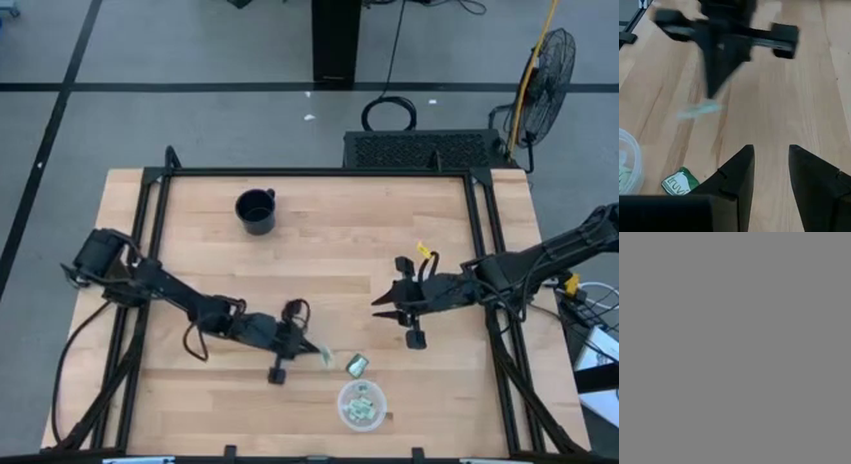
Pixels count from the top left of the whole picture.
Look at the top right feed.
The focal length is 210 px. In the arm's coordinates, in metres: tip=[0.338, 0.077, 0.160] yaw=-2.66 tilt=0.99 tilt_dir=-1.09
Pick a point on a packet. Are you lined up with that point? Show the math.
Packet: at (679, 184)
Going straight down, the gripper lands at: (759, 216)
Gap right in the picture: about -0.098 m
Gap up in the picture: about 0.035 m
Picture right, in the arm's axes = (cos(yaw), sin(yaw)) = (cos(-2.66), sin(-2.66)) = (-0.886, -0.463)
Picture up, in the arm's axes = (-sin(yaw), cos(yaw)) = (0.463, -0.886)
Move = gap right * picture right + gap up * picture up = -0.098 * (-0.886, -0.463) + 0.035 * (0.463, -0.886) = (0.103, 0.014) m
Target = tip + move = (0.338, 0.077) + (0.103, 0.014) = (0.441, 0.091) m
Distance to move = sqrt(0.103^2 + 0.014^2) = 0.104 m
Lined up (within 0.02 m)? 0.104 >= 0.02, so no
